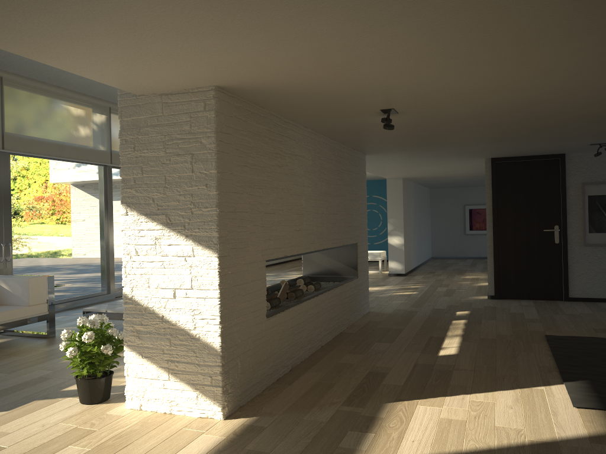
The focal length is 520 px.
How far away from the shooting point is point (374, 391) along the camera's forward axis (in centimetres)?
350

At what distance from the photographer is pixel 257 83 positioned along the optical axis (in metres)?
3.02

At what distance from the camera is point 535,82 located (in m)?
3.16

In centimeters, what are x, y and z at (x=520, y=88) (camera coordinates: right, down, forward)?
(137, -83, 330)

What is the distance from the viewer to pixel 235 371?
3.21 m

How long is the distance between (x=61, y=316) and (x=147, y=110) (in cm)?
453

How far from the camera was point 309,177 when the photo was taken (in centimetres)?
457

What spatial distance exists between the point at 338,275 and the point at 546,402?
10.4ft

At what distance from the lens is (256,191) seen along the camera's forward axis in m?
3.55

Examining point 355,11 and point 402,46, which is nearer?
point 355,11

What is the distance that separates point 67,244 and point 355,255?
407cm

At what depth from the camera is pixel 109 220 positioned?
8.04 meters

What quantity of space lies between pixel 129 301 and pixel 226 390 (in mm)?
821

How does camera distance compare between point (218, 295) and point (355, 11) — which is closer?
point (355, 11)

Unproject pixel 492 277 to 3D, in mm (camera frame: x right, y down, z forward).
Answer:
(2612, 792, 7249)

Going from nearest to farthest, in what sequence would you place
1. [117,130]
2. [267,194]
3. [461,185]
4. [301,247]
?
[267,194]
[301,247]
[117,130]
[461,185]

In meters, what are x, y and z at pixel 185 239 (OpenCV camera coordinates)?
(-0.70, 0.11, 3.14)

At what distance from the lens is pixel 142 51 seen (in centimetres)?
242

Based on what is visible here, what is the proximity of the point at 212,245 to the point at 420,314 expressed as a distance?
3.83 meters

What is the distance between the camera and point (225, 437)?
2.82m

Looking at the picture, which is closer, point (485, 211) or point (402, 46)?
point (402, 46)

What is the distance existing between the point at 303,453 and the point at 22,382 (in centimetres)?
245

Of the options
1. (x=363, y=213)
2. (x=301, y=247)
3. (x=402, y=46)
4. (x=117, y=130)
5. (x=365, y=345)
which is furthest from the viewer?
(x=117, y=130)
